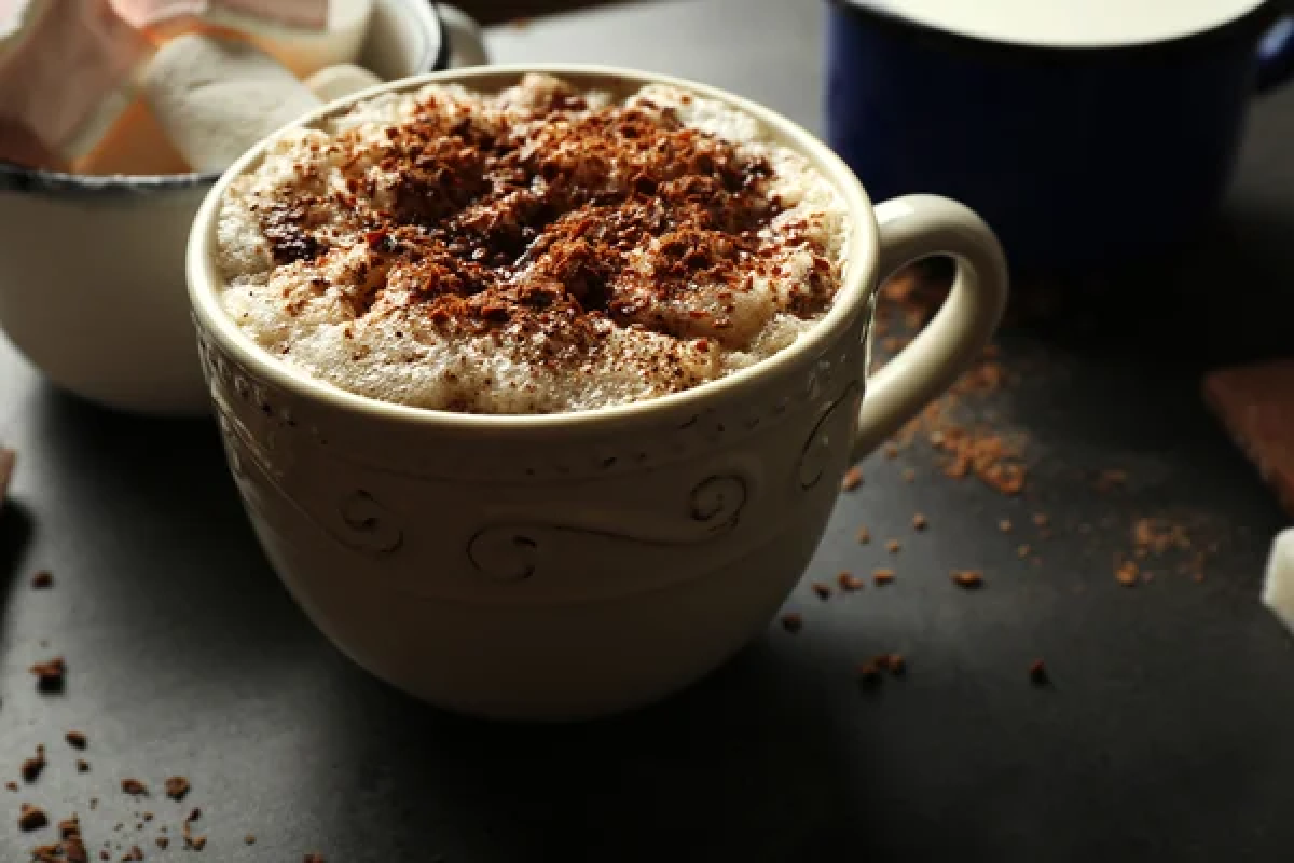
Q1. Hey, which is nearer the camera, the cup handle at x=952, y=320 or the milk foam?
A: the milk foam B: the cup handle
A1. A: the milk foam

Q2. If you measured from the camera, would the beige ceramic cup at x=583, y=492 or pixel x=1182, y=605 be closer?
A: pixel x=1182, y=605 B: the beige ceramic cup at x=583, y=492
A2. B: the beige ceramic cup at x=583, y=492

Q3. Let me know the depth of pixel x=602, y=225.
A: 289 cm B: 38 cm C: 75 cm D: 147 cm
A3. B: 38 cm

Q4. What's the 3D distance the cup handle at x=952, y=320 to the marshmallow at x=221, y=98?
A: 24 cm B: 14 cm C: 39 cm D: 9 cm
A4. B: 14 cm

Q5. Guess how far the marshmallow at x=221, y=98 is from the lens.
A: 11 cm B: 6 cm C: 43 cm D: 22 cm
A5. C: 43 cm

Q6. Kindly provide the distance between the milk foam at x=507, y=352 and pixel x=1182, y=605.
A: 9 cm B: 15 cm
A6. B: 15 cm

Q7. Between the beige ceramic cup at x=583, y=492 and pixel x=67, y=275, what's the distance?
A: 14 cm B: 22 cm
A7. A: 14 cm

